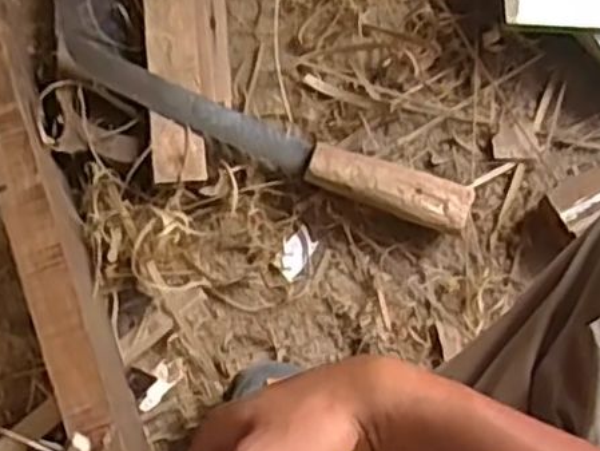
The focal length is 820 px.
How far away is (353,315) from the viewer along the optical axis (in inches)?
29.41

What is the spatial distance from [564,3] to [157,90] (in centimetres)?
38.0

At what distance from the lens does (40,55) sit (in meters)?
0.789

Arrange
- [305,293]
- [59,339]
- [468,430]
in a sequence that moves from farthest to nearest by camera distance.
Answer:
[305,293], [59,339], [468,430]

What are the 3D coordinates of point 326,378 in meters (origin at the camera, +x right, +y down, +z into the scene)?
(0.014, 0.077, 0.415)

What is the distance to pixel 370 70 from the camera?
0.789 meters

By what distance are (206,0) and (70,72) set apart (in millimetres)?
143

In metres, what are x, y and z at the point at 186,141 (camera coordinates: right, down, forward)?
(-0.098, -0.074, 0.737)

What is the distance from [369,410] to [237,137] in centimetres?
39.1

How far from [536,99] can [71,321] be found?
471 mm

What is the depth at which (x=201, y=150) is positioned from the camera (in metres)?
0.740

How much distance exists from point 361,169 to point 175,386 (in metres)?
0.253

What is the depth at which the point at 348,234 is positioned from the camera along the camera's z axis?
76.0 cm

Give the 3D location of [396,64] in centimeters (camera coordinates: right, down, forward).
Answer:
(9.5, -15.6, 80.0)

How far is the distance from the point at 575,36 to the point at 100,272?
485mm

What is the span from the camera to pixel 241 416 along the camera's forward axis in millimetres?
415

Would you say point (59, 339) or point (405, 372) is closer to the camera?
point (405, 372)

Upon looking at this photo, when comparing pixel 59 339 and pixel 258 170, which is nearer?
pixel 59 339

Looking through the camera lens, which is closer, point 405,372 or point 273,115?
point 405,372

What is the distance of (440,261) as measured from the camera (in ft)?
2.494

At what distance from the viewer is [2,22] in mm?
740

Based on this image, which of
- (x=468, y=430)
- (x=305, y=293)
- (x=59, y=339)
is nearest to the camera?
(x=468, y=430)

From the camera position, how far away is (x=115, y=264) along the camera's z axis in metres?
0.745
